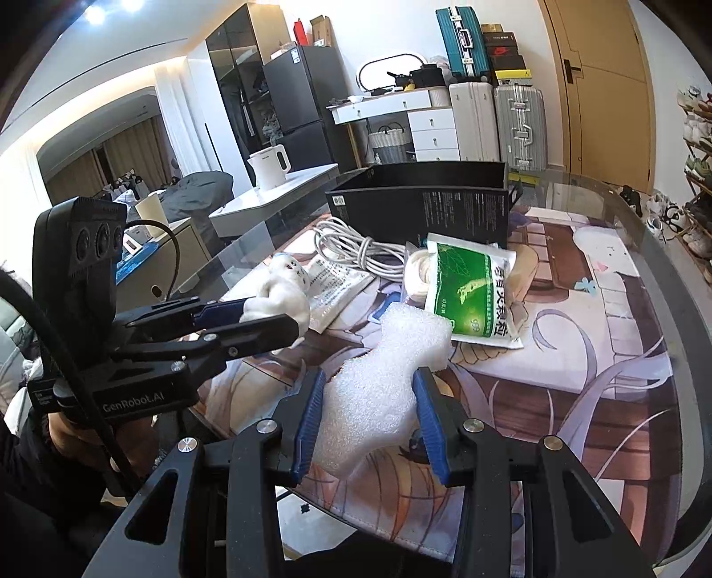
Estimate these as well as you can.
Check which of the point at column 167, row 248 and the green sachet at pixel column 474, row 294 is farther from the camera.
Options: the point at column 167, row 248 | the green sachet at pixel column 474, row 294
the point at column 167, row 248

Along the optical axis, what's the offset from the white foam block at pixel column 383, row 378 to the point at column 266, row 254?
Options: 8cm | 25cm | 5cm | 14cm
25cm

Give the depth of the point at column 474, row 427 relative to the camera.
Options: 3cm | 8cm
8cm

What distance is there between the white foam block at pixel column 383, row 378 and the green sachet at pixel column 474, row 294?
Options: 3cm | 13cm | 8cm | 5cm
8cm

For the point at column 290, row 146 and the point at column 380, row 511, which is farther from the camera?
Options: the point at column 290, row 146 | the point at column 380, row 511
the point at column 290, row 146

